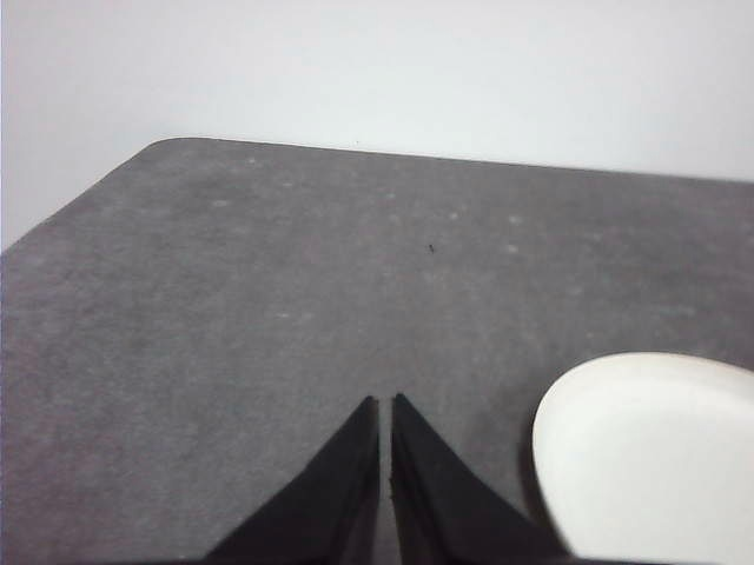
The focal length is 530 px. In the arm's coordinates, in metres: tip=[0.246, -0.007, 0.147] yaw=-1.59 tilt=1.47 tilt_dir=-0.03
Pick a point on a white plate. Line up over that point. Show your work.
White plate: pixel (647, 454)
Spot straight below the gripper: below the image
Offset right in the image ≈ 0.154 m
Offset up in the image ≈ 0.125 m
Image right, in the arm's axes = (cos(yaw), sin(yaw)) = (cos(-1.59), sin(-1.59)) = (-0.019, -1.000)
Image up, in the arm's axes = (-sin(yaw), cos(yaw)) = (1.000, -0.019)
Move = offset right * image right + offset up * image up = 0.154 * (-0.019, -1.000) + 0.125 * (1.000, -0.019) = (0.122, -0.156) m
Target = tip + move = (0.246, -0.007) + (0.122, -0.156) = (0.368, -0.163) m
Length of the move = sqrt(0.122^2 + (-0.156)^2) = 0.198 m
Already lined up (within 0.02 m)? 0.198 >= 0.02, so no
